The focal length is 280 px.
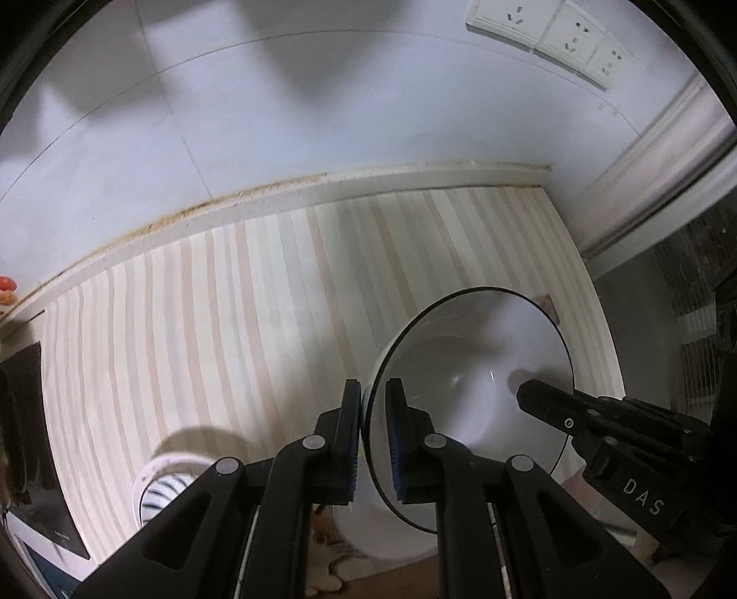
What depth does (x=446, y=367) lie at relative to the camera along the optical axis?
5.61 inches

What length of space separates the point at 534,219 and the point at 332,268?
1.094 feet

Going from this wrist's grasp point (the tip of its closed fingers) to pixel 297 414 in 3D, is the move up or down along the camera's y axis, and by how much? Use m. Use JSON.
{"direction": "down", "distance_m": 0.068}

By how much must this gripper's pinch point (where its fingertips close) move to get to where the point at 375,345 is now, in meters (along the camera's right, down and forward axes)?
(0.006, -0.001, 0.171)

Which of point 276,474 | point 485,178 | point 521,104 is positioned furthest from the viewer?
point 485,178

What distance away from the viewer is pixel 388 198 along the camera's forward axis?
353 millimetres

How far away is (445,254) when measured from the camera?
343 mm

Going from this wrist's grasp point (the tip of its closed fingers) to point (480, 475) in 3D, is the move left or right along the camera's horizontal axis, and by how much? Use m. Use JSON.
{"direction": "right", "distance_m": 0.031}

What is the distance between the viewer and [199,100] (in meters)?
0.150

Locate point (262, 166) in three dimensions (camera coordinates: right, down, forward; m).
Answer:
(-0.115, -0.158, 0.258)

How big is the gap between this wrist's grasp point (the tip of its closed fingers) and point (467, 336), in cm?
5.9

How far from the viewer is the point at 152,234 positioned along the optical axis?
26.4 cm

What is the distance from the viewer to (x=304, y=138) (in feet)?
0.783

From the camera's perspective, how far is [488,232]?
14.28 inches

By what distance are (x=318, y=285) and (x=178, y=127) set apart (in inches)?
8.91

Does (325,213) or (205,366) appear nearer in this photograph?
(205,366)

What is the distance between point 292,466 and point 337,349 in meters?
0.230

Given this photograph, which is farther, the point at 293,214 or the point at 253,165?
the point at 293,214

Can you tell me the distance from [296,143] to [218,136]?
81 mm

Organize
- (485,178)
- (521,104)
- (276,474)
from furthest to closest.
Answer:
(485,178), (521,104), (276,474)

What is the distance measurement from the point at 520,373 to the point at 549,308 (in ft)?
0.879

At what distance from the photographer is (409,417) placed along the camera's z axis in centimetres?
8.8

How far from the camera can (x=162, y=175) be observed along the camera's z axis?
20.5cm

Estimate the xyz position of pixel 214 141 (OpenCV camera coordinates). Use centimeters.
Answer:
(-14.6, -16.2, 20.0)

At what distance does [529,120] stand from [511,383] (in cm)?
33.8

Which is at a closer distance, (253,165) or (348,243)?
(253,165)

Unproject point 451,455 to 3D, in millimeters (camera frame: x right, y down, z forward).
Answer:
(23, 39, 69)
